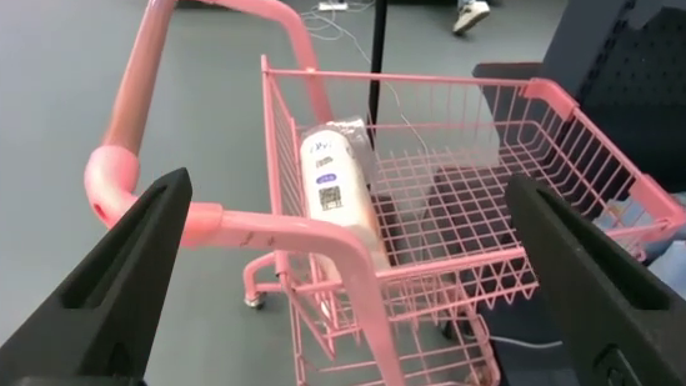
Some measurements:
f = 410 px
viewer distance to the surface at [108, 65] = 190 centimeters
depth at the surface at [10, 49] = 194 centimeters
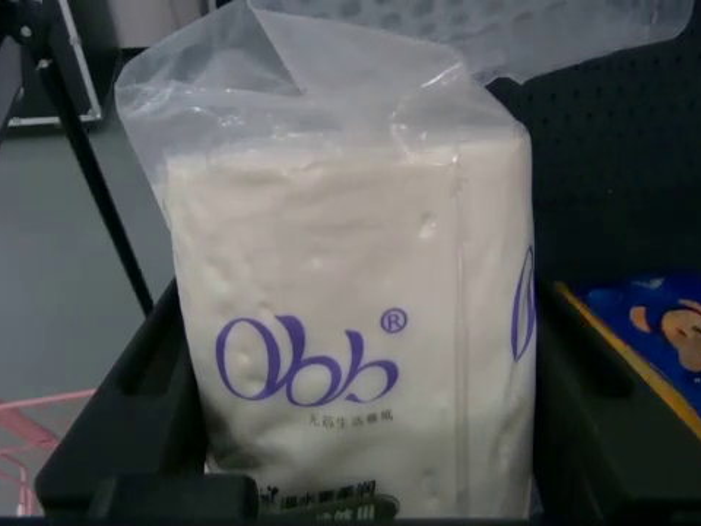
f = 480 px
viewer distance to the surface at [631, 199] = 60 centimeters
depth at the surface at [599, 306] = 38 centimeters
